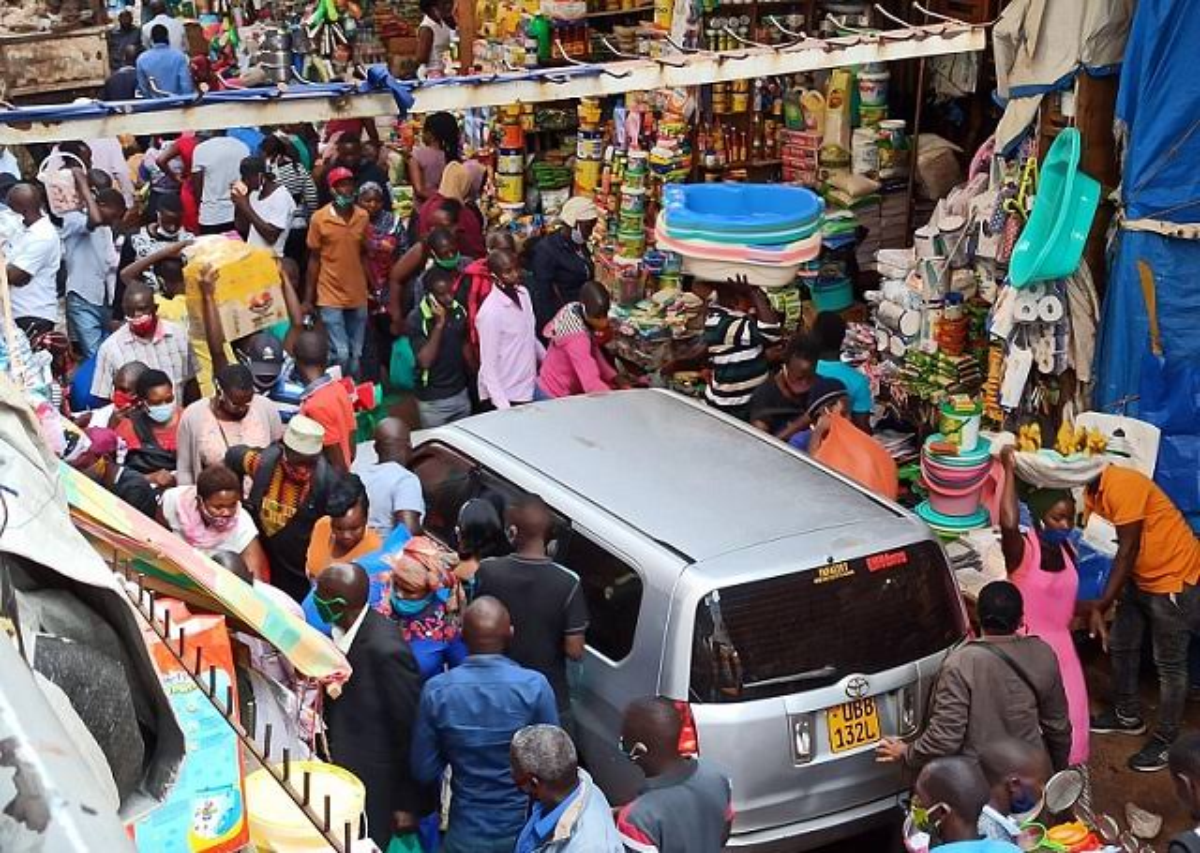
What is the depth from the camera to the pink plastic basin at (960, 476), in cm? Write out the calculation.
Edge pixels: (920, 478), (989, 478)
True span across the view ≈ 35.2 cm
Apparent span = 989 − 920 = 69 px
Focal length ≈ 1580 px
Distance = focal length × true span ÷ apparent span = 1580 × 35.2 ÷ 69 = 806.0 cm
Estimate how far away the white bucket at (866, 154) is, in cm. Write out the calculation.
Edge pixels: (864, 127), (864, 174)
True span across the view ≈ 34.0 cm
Apparent span = 174 − 127 = 47 px
Distance = focal length × true span ÷ apparent span = 1580 × 34.0 ÷ 47 = 1143.0 cm
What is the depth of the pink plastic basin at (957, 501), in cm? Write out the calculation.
Edge pixels: (927, 501), (982, 500)
True span across the view ≈ 28.0 cm
Apparent span = √((982 − 927)² + (501 − 500)²) = 55 px
Distance = focal length × true span ÷ apparent span = 1580 × 28.0 ÷ 55 = 804.4 cm
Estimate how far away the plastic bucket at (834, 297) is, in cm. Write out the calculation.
Edge pixels: (810, 295), (853, 296)
True span across the view ≈ 30.4 cm
Apparent span = √((853 − 810)² + (296 − 295)²) = 43 px
Distance = focal length × true span ÷ apparent span = 1580 × 30.4 ÷ 43 = 1117.0 cm
